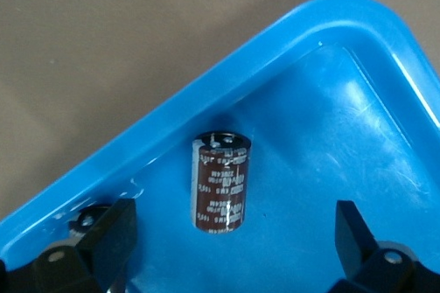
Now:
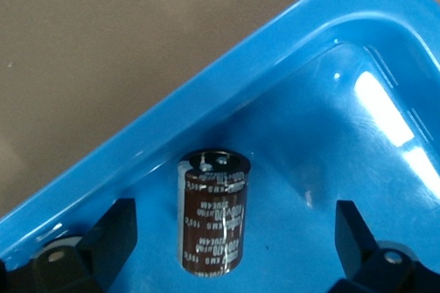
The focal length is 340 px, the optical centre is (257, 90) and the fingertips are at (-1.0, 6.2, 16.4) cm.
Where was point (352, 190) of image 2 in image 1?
[335, 165]
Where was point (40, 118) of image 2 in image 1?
[76, 106]
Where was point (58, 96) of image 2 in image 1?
[91, 88]
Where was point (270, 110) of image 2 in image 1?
[268, 99]
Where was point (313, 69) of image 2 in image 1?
[302, 65]
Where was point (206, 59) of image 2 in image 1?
[215, 58]
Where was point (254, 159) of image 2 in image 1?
[254, 139]
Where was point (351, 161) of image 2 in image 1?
[334, 141]
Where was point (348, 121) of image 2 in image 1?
[331, 108]
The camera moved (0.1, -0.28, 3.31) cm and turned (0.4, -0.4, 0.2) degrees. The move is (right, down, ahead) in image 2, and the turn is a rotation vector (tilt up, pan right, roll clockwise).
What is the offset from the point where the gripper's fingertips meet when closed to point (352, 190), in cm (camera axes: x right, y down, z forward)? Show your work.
In image 1: (335, 165)
Lens distortion: small
Without the rotation = (335, 165) rotated by (-0.4, 0.4, -0.2) degrees = (338, 167)
Parallax in y = 167 - 190 = -23 px
Pixels from centre = 167 - 90 = 77 px
Depth = (focal length · move down - pixels from centre · move ahead) / parallax = (340 · (-0.28) - 77 · 3.31) / (-23) = (-95.2 - 254.87) / (-23) = -350.07 / (-23) = 15.2 cm
Right of the camera = (x - centre x) · depth / focal length = (352 - 257) · 15.2 / 340 = 4.2 cm
Down from the camera = (y - centre y) · depth / focal length = (190 - 90) · 15.2 / 340 = 4.5 cm
Offset = (right, down, depth) - fingertips = (4.2, 4.5, 15.2) - (-1.0, 6.2, 16.4) = (5.2, -1.7, -1.2) cm
Is that point where the fingertips would close? no
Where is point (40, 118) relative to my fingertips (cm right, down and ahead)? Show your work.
In image 1: (76, 106)
Lens distortion: small
Without the rotation = (76, 106) rotated by (-0.4, 0.4, -0.2) degrees = (79, 109)
Parallax in x = 79 - 40 = 39 px
Pixels from centre = 79 - 257 = -178 px
Depth = (focal length · move right - pixels from centre · move ahead) / parallax = (340 · 0.1 - (-178) · 3.31) / 39 = (34 - (-589.18)) / 39 = 623.18 / 39 = 16.0 cm
Right of the camera = (x - centre x) · depth / focal length = (40 - 257) · 16.0 / 340 = -10.2 cm
Down from the camera = (y - centre y) · depth / focal length = (118 - 90) · 16.0 / 340 = 1.3 cm
Offset = (right, down, depth) - fingertips = (-10.2, 1.3, 16.0) - (-1.0, 6.2, 16.4) = (-9.2, -4.9, -0.4) cm
Is that point where the fingertips would close? no
